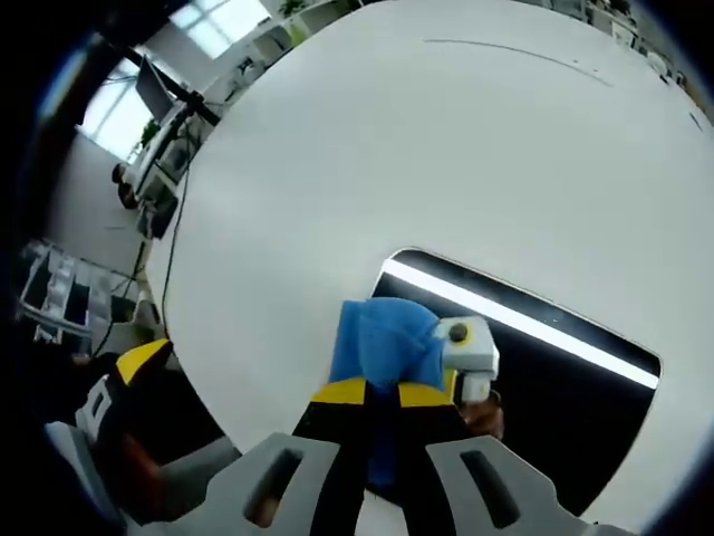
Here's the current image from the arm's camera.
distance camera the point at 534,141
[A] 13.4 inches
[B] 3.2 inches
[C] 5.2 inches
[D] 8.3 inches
C
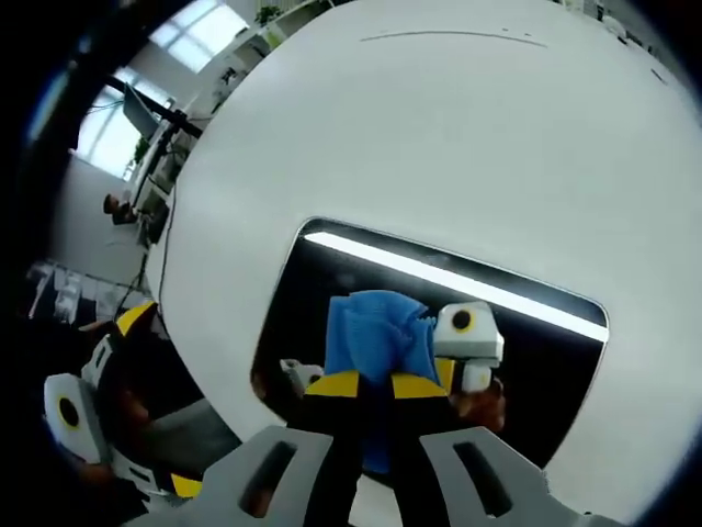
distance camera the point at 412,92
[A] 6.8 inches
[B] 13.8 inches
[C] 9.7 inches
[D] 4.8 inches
A
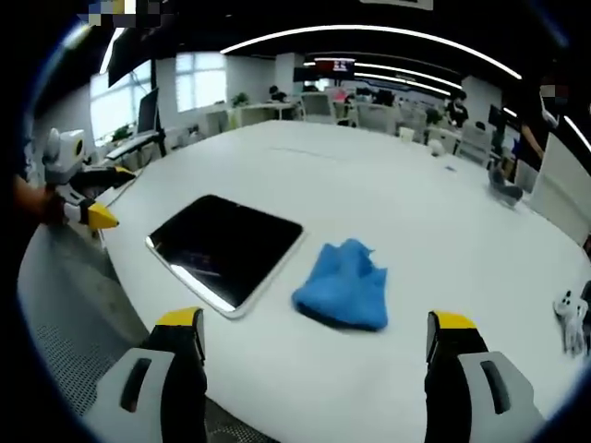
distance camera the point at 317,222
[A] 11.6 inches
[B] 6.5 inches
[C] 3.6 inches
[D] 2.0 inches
A
